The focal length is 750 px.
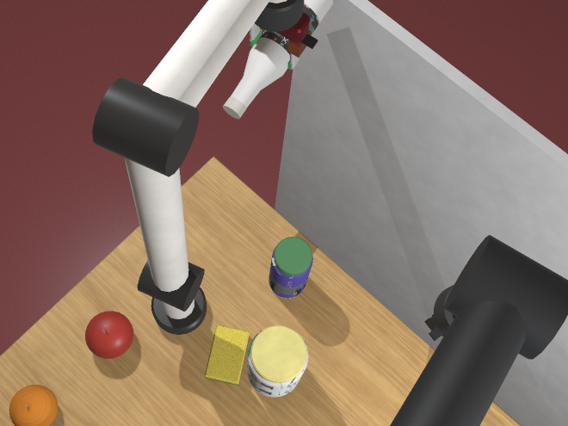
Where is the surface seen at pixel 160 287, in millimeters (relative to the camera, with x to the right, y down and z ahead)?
(-172, 103, 1035)

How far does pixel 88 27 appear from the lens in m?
2.405

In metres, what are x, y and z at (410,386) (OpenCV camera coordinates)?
(0.207, 0.284, 1.222)

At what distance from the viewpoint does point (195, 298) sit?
3.995 ft

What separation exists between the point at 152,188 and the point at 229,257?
54.8 cm

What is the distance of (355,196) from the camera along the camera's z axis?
1615 millimetres

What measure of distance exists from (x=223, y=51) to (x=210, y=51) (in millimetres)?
19

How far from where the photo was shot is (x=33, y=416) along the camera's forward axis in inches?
43.73

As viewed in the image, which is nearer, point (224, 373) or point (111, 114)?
point (111, 114)

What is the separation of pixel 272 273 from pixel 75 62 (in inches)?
57.25

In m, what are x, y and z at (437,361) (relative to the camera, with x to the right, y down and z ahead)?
(0.160, 0.155, 0.780)

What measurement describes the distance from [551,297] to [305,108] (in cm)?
77.4

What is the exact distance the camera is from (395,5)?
2506 mm

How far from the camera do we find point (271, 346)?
1.078 m

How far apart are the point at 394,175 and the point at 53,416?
2.405 ft

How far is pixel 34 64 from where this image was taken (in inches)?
92.35

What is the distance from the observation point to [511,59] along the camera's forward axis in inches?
96.70

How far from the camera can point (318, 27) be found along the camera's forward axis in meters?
1.227

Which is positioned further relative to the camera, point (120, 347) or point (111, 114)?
point (120, 347)

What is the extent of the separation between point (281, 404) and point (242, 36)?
65.2 centimetres
